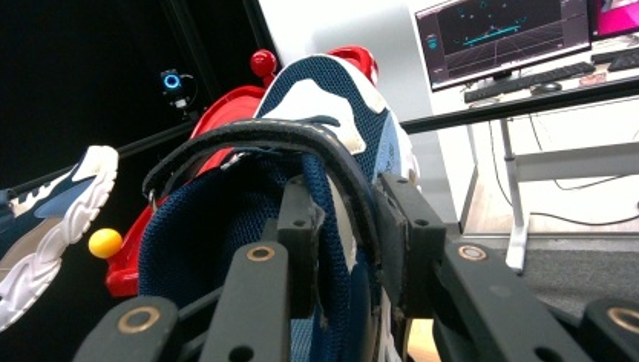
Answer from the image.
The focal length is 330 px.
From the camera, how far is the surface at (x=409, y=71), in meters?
I'd say 1.561 meters.
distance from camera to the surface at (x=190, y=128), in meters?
It's about 1.413 meters away.
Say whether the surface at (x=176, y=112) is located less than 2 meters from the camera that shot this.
Yes.
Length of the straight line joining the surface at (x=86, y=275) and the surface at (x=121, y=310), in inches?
They're about 52.9 inches apart.
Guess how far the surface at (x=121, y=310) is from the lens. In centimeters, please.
Estimated at 5.7 centimeters.
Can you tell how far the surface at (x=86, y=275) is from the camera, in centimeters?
Its depth is about 112.5 centimeters.
